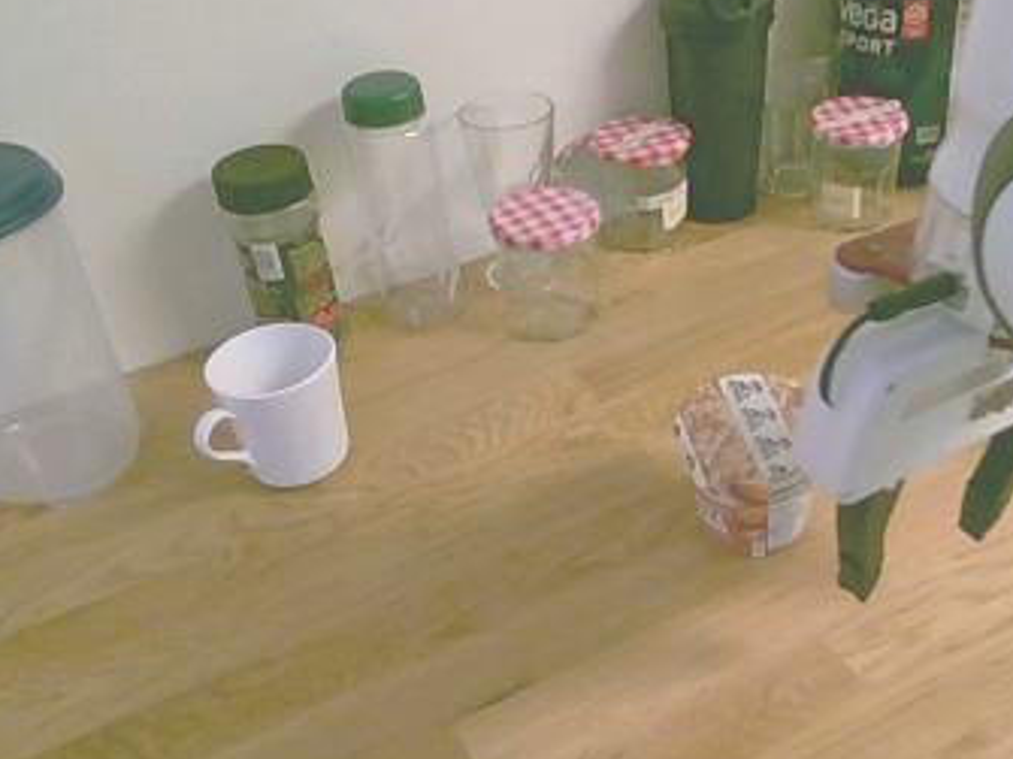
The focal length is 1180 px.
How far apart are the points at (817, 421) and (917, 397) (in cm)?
4.5
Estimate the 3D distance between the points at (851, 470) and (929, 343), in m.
0.064
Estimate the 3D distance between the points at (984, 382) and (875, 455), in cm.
6.6
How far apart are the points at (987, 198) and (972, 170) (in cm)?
10.3
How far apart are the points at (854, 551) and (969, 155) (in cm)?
21.6
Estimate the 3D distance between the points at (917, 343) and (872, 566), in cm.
14.5
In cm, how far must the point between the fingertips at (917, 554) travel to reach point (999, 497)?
5.3
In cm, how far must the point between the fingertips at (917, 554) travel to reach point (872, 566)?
5.9
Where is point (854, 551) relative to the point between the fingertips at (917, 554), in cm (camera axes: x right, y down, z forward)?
-4.2, -0.7, -4.2
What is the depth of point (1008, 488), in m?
0.633
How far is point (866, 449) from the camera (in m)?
0.506
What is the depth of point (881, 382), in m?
0.485
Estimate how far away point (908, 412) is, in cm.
51.2
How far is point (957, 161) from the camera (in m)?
0.480
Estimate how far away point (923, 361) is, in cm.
49.4
